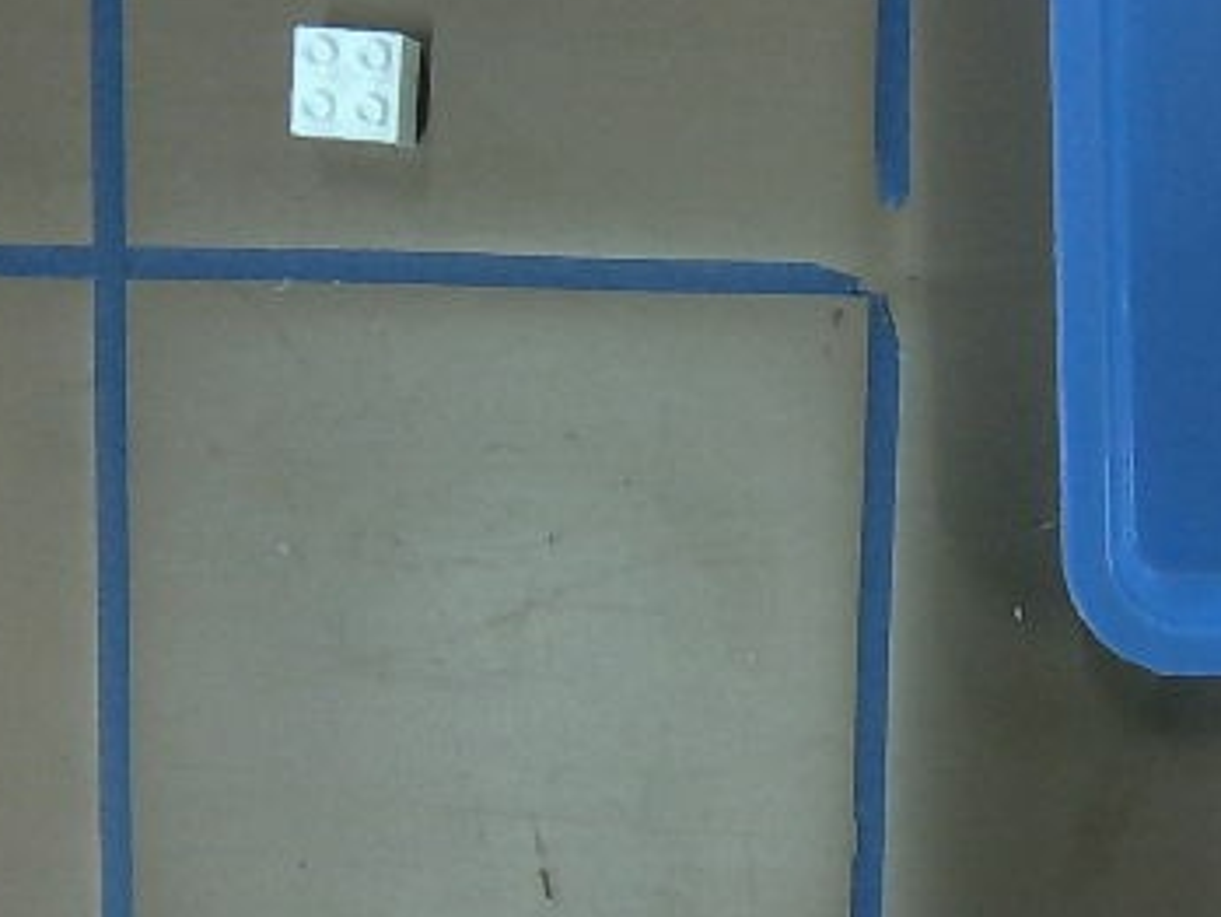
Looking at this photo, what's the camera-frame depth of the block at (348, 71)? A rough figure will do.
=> The distance from the camera to the block at (348, 71) is 48 centimetres.
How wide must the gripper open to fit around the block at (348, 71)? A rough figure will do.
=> From the image, the width of the block at (348, 71) is estimated at 4 centimetres.
